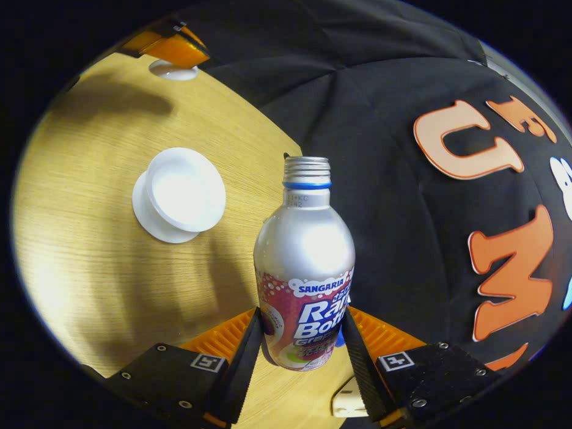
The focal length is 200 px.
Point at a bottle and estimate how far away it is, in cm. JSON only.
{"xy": [303, 261], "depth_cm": 8.7}
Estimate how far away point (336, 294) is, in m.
0.097
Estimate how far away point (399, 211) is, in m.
0.427
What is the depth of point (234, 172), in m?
0.323
